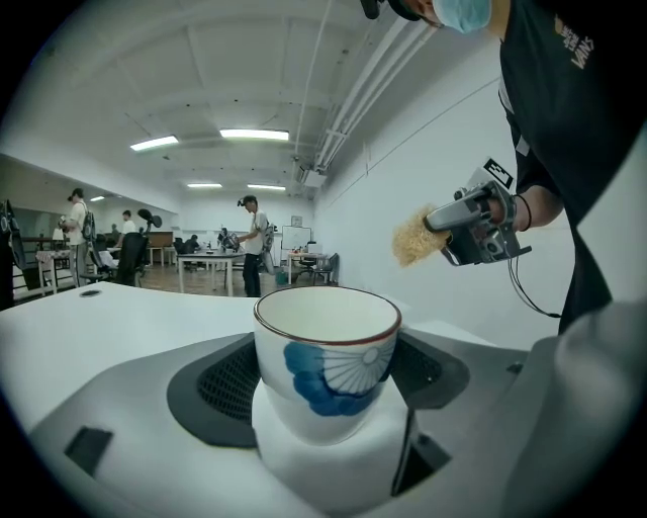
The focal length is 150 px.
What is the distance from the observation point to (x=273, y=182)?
4.986 meters

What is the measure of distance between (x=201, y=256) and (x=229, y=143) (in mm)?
3236

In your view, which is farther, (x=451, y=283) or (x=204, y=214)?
(x=204, y=214)

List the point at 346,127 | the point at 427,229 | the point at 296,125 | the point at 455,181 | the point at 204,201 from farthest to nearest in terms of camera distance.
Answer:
the point at 204,201
the point at 296,125
the point at 346,127
the point at 455,181
the point at 427,229

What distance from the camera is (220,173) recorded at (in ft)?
13.658

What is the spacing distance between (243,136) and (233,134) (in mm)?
182

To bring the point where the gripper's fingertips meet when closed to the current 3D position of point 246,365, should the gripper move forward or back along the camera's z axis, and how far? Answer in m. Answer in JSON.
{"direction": "back", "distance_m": 0.044}

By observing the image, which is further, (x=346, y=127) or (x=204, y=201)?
(x=204, y=201)

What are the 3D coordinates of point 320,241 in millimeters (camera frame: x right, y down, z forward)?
(-151, -519, 4986)

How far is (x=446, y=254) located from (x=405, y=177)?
1720 mm

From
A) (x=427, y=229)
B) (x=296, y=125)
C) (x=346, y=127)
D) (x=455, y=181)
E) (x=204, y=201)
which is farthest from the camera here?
(x=204, y=201)

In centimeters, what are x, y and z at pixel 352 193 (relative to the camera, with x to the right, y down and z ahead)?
(51.5, -122.3, 280.3)

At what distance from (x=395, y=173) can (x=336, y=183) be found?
2239mm

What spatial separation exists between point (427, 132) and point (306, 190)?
490.9 cm

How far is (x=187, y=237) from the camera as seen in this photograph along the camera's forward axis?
4531 mm

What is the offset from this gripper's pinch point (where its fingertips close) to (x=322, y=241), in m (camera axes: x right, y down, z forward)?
(-0.087, -0.542, 4.583)

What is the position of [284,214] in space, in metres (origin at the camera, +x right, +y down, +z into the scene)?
(-1.557, -1.602, 5.596)

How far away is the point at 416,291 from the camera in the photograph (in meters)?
1.424

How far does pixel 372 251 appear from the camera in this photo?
86.90 inches

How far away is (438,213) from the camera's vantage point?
0.165 m

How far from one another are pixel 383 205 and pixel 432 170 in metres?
0.808

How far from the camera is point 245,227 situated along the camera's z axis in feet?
17.181

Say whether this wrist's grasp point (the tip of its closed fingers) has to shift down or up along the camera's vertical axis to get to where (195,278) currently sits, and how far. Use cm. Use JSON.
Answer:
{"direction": "down", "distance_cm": 50.7}

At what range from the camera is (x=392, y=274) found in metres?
1.776

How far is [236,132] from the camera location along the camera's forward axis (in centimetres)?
194.6

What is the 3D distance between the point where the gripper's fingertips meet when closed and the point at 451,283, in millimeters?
1404

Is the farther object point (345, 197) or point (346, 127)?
point (345, 197)
